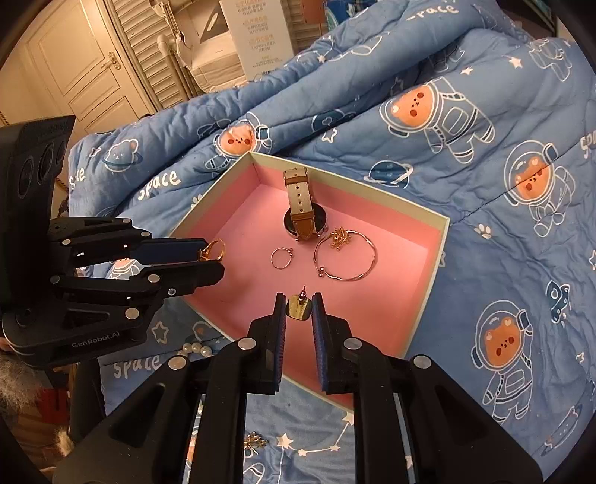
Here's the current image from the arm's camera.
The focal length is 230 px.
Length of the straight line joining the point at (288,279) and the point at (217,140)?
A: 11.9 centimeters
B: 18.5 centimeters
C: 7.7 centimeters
B
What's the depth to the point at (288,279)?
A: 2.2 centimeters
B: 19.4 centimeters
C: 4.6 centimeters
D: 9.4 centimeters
B
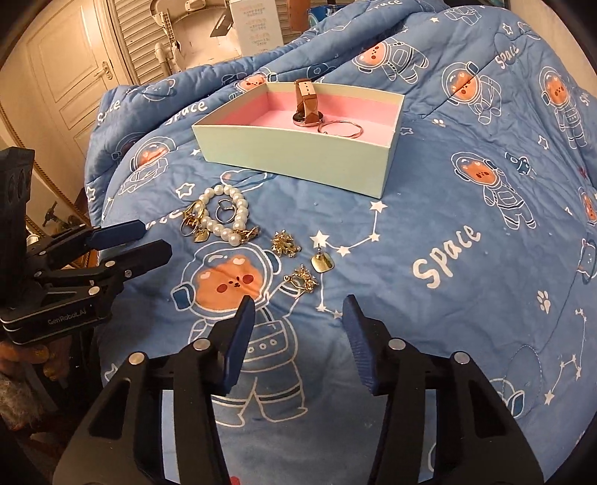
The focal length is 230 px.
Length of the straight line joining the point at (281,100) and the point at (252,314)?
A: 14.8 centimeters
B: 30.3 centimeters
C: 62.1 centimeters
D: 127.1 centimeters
B
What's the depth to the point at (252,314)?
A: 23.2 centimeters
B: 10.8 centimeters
B
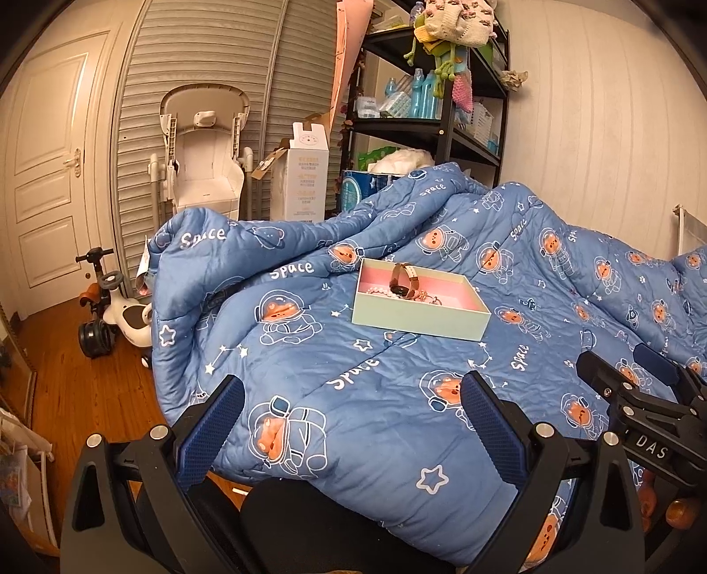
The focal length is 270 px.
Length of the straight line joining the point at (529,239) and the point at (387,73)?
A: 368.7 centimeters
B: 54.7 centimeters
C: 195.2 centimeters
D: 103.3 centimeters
C
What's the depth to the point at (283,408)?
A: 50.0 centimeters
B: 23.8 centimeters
B
